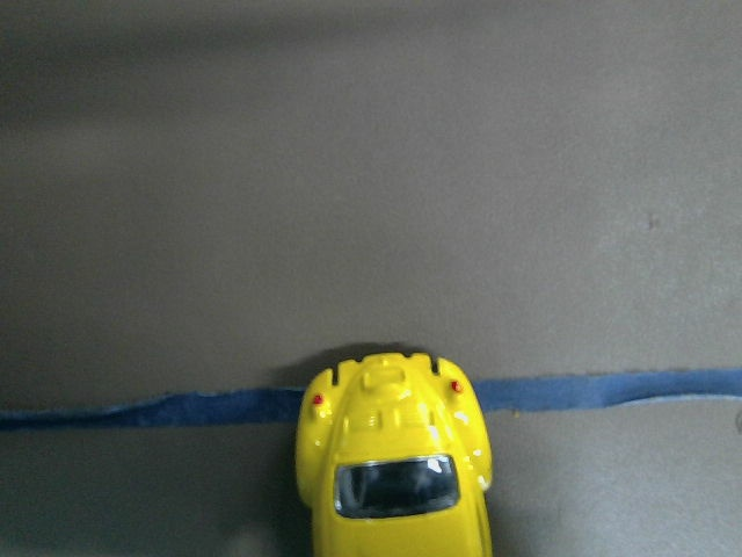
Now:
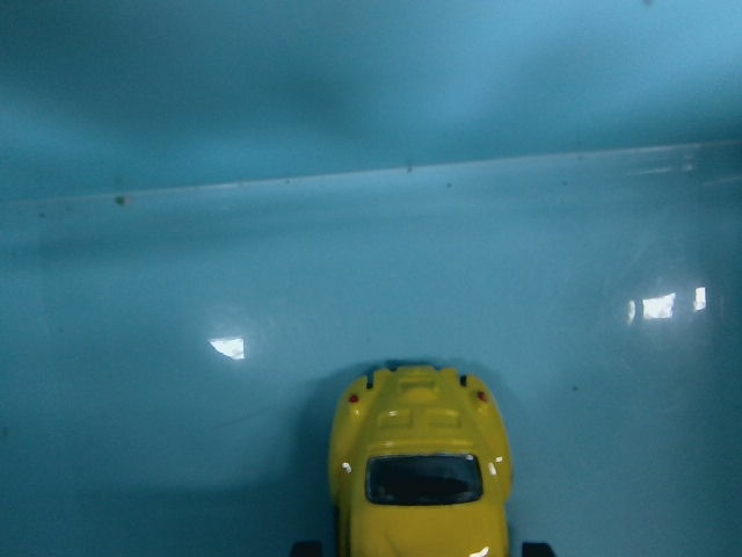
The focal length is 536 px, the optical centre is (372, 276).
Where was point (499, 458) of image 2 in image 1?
moved
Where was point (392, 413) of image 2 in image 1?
moved
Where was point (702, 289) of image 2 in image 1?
out of view
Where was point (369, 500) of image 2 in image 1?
moved
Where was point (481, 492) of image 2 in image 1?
moved
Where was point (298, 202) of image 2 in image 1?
out of view
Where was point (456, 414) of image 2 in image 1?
moved
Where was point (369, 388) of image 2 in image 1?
moved
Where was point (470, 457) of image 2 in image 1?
moved
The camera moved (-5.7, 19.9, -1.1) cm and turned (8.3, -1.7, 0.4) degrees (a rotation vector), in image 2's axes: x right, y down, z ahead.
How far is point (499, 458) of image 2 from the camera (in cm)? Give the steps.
Same point in image 1: it moved, so can't triangulate
Depth: about 12.6 cm
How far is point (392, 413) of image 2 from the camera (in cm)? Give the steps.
Same point in image 1: it moved, so can't triangulate
Depth: about 12.9 cm
